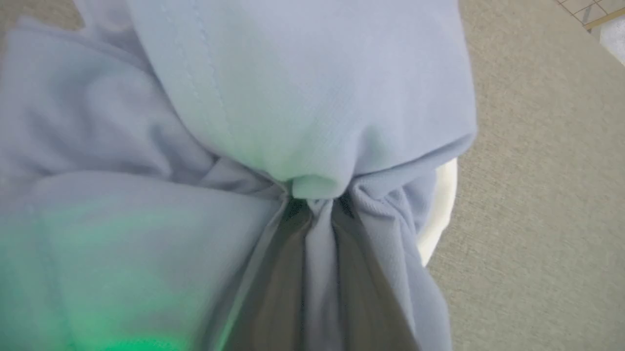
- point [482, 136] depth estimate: 14.4cm.
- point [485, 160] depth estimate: 14.3cm.
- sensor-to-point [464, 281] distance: 13.7cm.
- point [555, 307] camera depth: 14.7cm.
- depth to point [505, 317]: 14.1cm.
